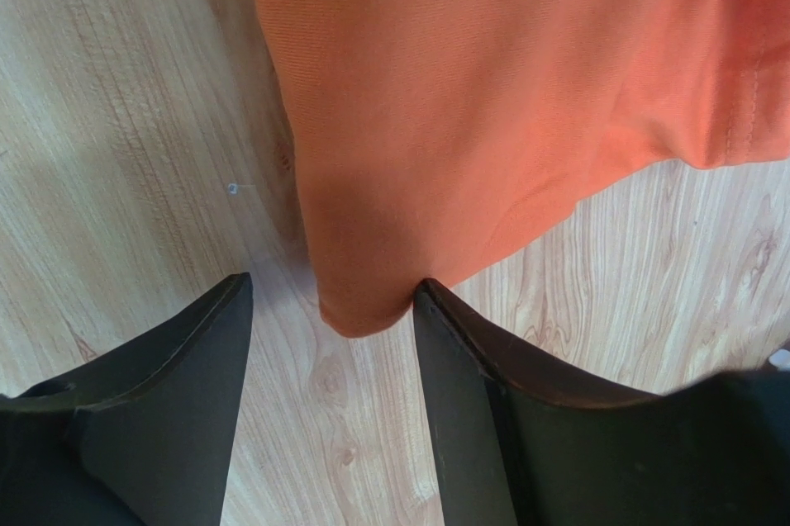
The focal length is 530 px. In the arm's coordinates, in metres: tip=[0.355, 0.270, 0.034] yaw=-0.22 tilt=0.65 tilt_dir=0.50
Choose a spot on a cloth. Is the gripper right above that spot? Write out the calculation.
Cloth: pixel (511, 64)
Going straight down, the gripper lands at: (331, 288)
Gap right in the picture: about 0.055 m
Gap up in the picture: about 0.056 m
Picture right, in the arm's axes = (cos(yaw), sin(yaw)) = (cos(-0.22), sin(-0.22)) = (0.976, -0.218)
Picture up, in the arm's axes = (-sin(yaw), cos(yaw)) = (0.218, 0.976)
Move = gap right * picture right + gap up * picture up = 0.055 * (0.976, -0.218) + 0.056 * (0.218, 0.976) = (0.066, 0.043) m
Goal = tip + move = (0.355, 0.270) + (0.066, 0.043) = (0.421, 0.313) m
Length of the move = sqrt(0.066^2 + 0.043^2) = 0.079 m
Lined up (within 0.02 m)? 0.079 >= 0.02, so no
